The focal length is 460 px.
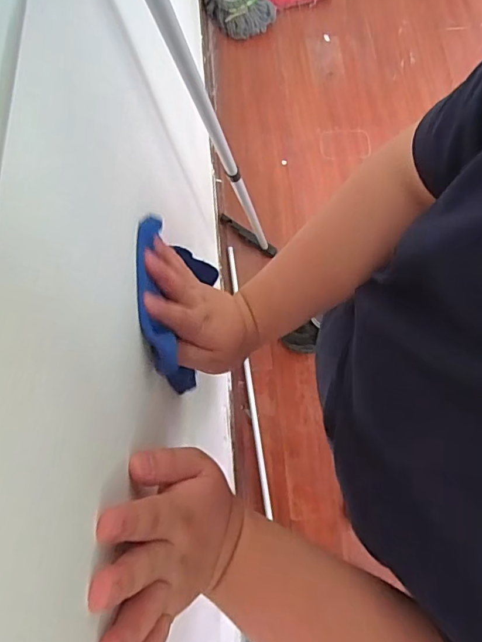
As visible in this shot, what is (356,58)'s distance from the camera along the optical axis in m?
1.53

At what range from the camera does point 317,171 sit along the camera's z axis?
1504 mm

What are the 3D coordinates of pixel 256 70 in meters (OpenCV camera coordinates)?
(0.066, -0.938, 1.547)

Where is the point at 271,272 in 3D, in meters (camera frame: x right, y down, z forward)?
(0.034, -0.057, 0.456)

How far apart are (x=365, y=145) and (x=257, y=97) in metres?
0.42

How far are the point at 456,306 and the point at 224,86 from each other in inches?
60.17

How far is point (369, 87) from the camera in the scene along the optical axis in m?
1.53

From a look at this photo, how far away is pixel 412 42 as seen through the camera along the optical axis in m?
1.50

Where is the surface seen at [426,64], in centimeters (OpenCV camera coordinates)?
(69.2, -96.3, 151.7)

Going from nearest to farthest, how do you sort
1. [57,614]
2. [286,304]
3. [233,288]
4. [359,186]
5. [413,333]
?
1. [413,333]
2. [359,186]
3. [286,304]
4. [57,614]
5. [233,288]

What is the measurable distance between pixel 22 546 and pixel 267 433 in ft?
2.69

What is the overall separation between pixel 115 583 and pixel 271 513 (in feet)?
3.75

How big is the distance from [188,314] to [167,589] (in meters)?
0.20

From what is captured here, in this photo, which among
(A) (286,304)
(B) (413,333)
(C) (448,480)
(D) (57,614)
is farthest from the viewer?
(D) (57,614)

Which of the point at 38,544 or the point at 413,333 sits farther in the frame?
the point at 38,544

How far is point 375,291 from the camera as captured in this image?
36.9 cm

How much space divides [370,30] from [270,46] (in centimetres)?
37.8

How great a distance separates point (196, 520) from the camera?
34.5cm

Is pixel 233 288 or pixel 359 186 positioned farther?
pixel 233 288

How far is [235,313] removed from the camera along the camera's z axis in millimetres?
465

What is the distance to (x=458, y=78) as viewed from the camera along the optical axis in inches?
59.27

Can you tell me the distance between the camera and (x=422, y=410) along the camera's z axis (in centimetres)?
29.6

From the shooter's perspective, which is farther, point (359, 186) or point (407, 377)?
point (359, 186)
